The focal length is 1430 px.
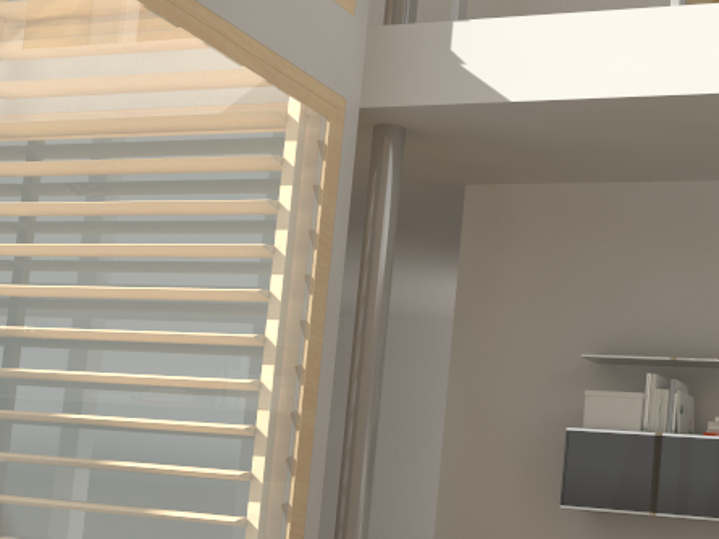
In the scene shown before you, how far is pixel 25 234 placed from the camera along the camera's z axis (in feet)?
11.9

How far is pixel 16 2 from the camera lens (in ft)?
11.9

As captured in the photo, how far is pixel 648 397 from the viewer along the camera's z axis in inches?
211

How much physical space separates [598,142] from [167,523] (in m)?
2.21

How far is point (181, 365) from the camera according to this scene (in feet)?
13.8

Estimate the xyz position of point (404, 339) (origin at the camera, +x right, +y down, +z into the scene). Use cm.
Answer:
(33, 51, 1042)

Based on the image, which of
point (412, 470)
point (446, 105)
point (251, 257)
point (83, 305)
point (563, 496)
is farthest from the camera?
point (412, 470)

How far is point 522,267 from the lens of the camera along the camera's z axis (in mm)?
5984

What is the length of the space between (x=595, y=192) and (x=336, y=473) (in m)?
5.03

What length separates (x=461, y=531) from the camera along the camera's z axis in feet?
19.3

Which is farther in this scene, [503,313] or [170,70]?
[503,313]

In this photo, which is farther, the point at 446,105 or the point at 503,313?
the point at 503,313

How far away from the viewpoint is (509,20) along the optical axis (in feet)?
16.4

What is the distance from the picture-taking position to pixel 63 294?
3.76 m

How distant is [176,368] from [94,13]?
40.2 inches

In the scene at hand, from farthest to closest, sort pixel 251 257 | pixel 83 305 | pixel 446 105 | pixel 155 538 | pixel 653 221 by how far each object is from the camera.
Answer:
pixel 653 221 > pixel 446 105 > pixel 251 257 > pixel 155 538 > pixel 83 305

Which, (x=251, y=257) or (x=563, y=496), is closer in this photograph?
(x=251, y=257)

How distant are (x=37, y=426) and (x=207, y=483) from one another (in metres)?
0.81

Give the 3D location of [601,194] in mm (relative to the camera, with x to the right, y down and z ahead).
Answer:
(996, -307, 5888)

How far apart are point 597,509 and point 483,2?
7.58 ft

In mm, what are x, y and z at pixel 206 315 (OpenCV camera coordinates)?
(-459, 140, 4337)

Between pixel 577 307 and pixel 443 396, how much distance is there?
4426 millimetres

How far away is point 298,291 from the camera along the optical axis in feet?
15.8
